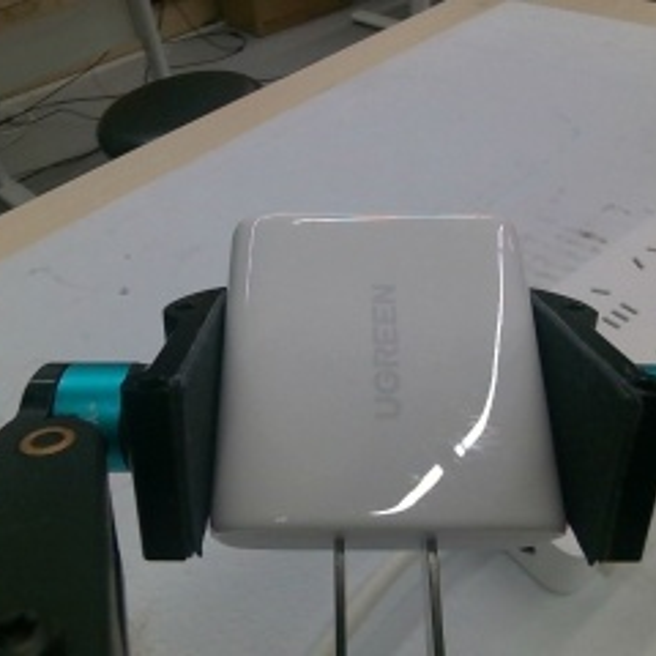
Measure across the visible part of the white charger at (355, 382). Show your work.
Actual size ≈ 4.1 cm
Endpoints: (222, 382), (542, 382)
Size in the image = 542 − 222 = 320 px
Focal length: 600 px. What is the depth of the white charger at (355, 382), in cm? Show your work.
Distance from the camera = focal length × actual size ÷ size in the image = 600 × 4.1 ÷ 320 = 7.7 cm
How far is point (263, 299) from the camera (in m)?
0.081
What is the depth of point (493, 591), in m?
0.207
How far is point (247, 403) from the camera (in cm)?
7.5
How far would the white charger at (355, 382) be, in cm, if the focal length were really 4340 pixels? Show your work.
Distance from the camera = focal length × actual size ÷ size in the image = 4340 × 4.1 ÷ 320 = 55.6 cm
